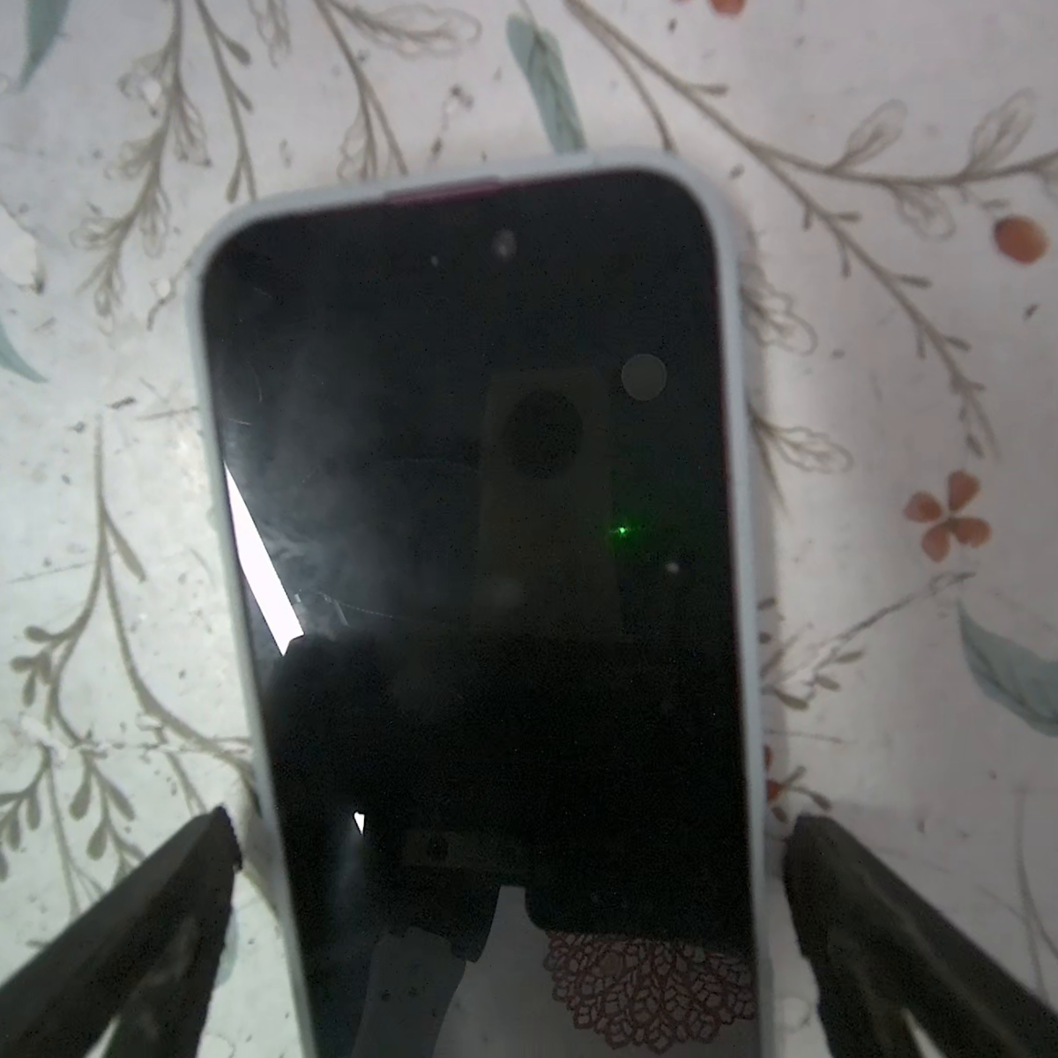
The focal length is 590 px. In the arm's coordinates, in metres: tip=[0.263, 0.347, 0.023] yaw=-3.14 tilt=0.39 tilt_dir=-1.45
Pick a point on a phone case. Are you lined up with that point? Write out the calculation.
Phone case: at (234, 526)
Where the gripper would land: (508, 851)
Gap right in the image ≈ -0.042 m
Gap up in the image ≈ 0.048 m
Image right, in the arm's axes = (cos(yaw), sin(yaw)) = (cos(-3.14), sin(-3.14)) = (-1.000, -0.002)
Image up, in the arm's axes = (-sin(yaw), cos(yaw)) = (0.002, -1.000)
Move = gap right × image right + gap up × image up = -0.042 × (-1.000, -0.002) + 0.048 × (0.002, -1.000) = (0.042, -0.048) m
Target = tip + move = (0.263, 0.347) + (0.042, -0.048) = (0.305, 0.299) m
Length of the move = √(0.042² + (-0.048)²) = 0.064 m
Lined up (within 0.02 m)? 0.064 ≥ 0.02, so no
